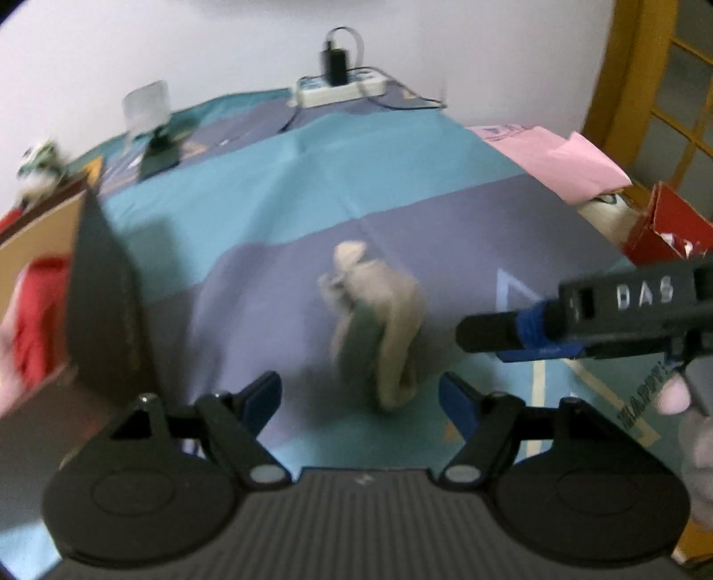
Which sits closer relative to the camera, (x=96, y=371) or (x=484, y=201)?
(x=96, y=371)

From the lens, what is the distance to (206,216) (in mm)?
302

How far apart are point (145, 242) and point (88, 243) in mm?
146

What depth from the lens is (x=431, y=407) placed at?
18.7 centimetres

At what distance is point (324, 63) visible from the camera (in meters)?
0.452

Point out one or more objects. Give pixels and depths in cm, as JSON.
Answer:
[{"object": "beige sock", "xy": [379, 321], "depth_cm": 16.2}, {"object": "striped cloth", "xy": [276, 179], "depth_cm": 33.4}]

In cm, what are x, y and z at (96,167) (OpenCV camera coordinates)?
(-46.0, -22.0, 39.5)

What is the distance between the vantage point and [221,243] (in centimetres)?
27.5

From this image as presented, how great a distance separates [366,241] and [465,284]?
0.293 feet

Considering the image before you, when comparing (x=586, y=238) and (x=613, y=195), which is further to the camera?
(x=613, y=195)

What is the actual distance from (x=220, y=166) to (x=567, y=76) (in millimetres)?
1082

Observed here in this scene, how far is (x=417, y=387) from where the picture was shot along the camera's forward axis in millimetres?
195

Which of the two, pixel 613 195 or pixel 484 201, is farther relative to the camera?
pixel 613 195

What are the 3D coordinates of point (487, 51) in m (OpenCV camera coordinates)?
(0.302, -0.601, 0.609)

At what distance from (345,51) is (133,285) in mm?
466

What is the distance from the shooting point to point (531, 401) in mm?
186

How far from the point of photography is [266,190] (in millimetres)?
321

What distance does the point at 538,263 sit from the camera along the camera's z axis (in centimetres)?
26.5
